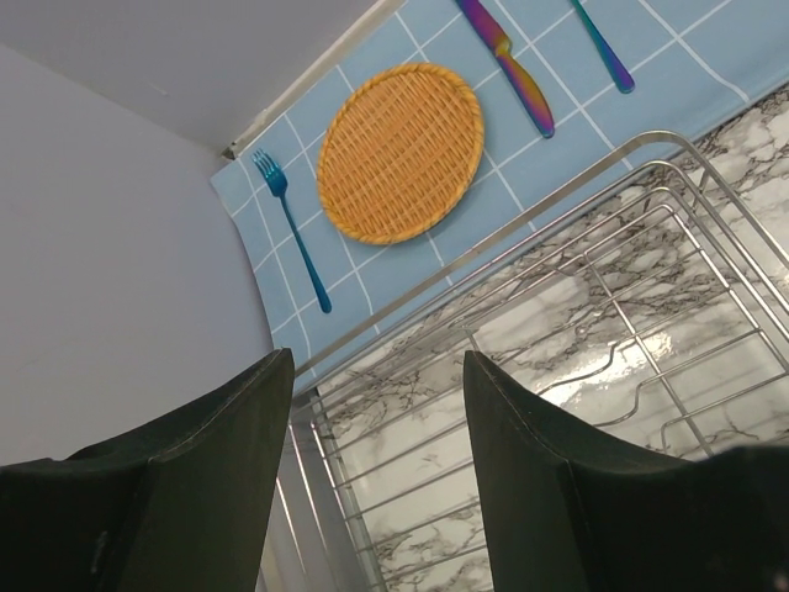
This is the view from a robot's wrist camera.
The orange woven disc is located 0.359 metres from the end effector's fingertips.
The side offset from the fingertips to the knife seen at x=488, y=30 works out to 0.092 metres right.
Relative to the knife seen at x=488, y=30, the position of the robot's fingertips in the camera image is lower.
